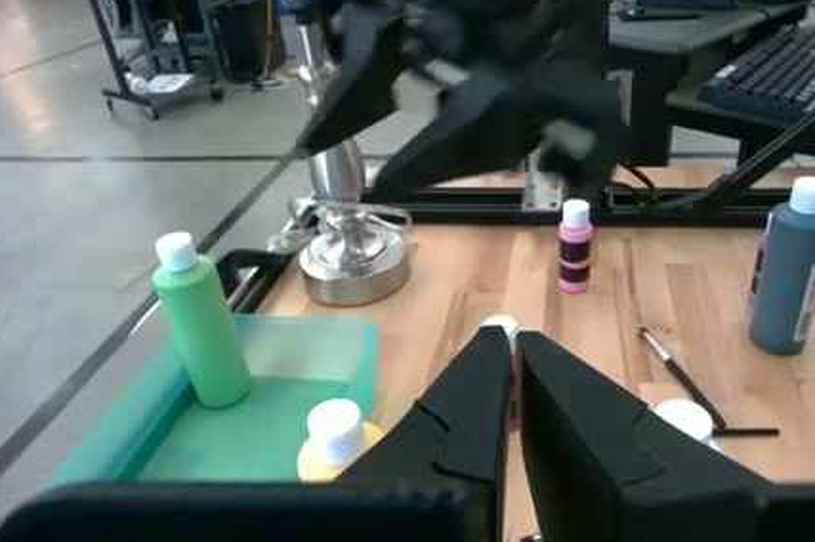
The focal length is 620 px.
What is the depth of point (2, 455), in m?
1.536
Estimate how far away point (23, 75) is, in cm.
394.5
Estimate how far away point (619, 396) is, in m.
0.078
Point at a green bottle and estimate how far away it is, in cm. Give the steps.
Position in the image: (201, 325)
Opposite edges: (171, 329), (227, 310)
Size in pixels = √((227 − 171)² + (329 − 310)²) = 59 px
True size ≈ 3.9 cm
Depth = focal length × true size ÷ size in pixels = 620 × 3.9 ÷ 59 = 41.0 cm
